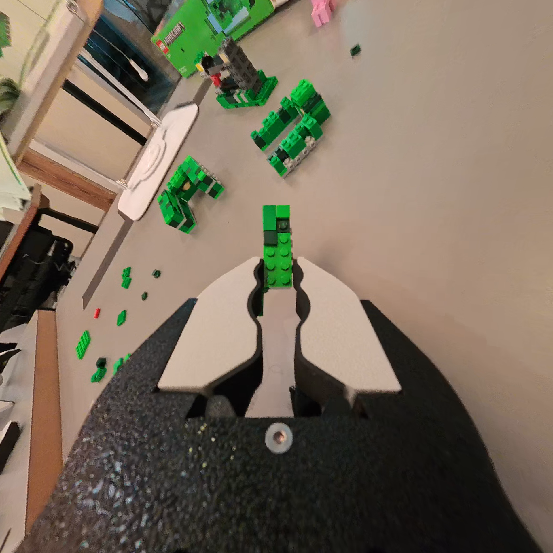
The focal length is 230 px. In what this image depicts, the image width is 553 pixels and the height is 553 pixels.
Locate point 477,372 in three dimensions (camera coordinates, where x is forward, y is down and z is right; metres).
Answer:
(0.097, 0.040, 0.084)

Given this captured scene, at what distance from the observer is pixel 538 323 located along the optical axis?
9.1 cm

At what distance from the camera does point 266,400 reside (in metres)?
0.150

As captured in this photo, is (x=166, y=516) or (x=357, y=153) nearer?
(x=166, y=516)

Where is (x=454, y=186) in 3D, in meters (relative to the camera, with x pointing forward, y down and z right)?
(0.124, -0.048, 0.095)

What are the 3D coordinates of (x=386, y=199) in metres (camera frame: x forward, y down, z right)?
(0.145, -0.048, 0.069)

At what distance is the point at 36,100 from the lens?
0.299 m

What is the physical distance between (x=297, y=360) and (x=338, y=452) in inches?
1.09

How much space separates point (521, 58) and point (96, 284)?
0.562m

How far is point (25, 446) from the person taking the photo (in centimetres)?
29.0

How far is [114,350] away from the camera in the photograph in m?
0.296

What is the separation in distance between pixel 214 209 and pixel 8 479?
424mm

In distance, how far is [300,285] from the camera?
0.336 feet

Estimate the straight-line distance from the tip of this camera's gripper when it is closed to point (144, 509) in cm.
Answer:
11.7

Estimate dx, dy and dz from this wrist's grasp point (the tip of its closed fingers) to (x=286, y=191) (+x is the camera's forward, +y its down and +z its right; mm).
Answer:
(57, -65, 9)

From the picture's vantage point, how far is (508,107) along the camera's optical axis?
0.397ft

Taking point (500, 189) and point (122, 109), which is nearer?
point (500, 189)

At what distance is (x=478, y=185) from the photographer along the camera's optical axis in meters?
0.118

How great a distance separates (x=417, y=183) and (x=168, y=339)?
15.3 cm

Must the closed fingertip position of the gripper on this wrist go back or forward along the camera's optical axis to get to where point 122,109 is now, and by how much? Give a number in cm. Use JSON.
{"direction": "forward", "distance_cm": 281.4}

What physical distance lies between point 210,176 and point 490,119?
8.75 inches

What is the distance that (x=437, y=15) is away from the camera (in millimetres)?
166

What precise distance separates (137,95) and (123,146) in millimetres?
674

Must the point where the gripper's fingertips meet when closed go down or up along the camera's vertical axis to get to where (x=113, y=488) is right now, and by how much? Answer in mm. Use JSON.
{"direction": "down", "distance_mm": 48}

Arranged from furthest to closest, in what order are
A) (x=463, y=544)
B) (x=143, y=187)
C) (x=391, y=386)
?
(x=143, y=187)
(x=391, y=386)
(x=463, y=544)

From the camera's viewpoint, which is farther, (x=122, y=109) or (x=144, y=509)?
(x=122, y=109)

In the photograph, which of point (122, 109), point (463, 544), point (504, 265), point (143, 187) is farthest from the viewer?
point (122, 109)
